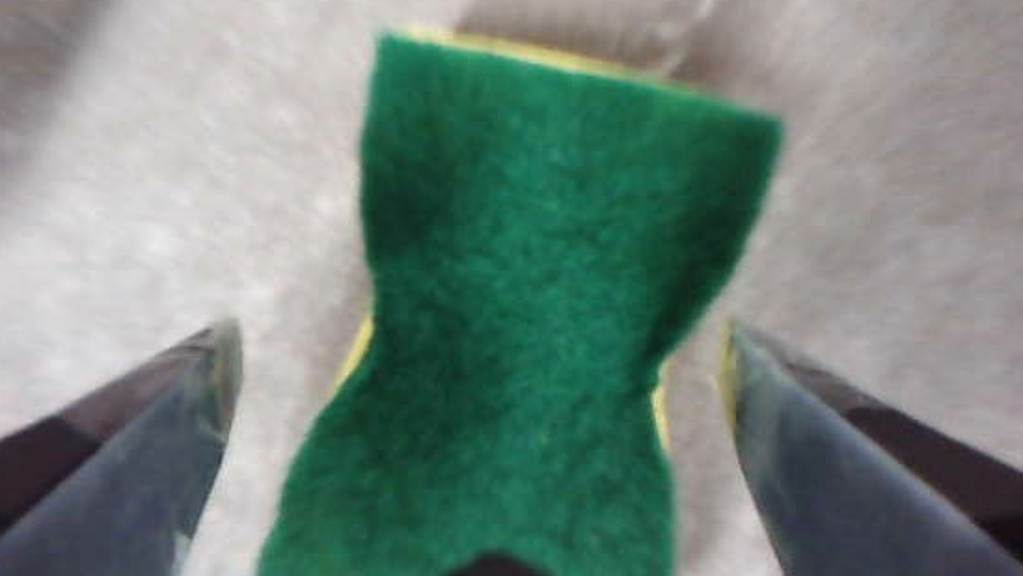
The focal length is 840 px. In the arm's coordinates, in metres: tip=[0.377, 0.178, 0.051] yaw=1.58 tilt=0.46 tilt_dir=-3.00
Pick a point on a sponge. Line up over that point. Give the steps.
Sponge: at (531, 366)
Spot straight below the gripper: (481, 340)
Offset right in the picture ≈ 0.008 m
Offset up in the picture ≈ -0.003 m
Picture right, in the arm's axes = (cos(yaw), sin(yaw)) = (cos(1.58), sin(1.58)) = (-0.009, 1.000)
Picture up, in the arm's axes = (-sin(yaw), cos(yaw)) = (-1.000, -0.009)
Move = offset right × picture right + offset up × picture up = 0.008 × (-0.009, 1.000) + (-0.003) × (-1.000, -0.009) = (0.003, 0.008) m
Goal = tip + move = (0.377, 0.178) + (0.003, 0.008) = (0.380, 0.186) m
Length of the move = √(0.003² + 0.008²) = 0.009 m
Lined up already (within 0.02 m)? 0.009 < 0.02, so yes
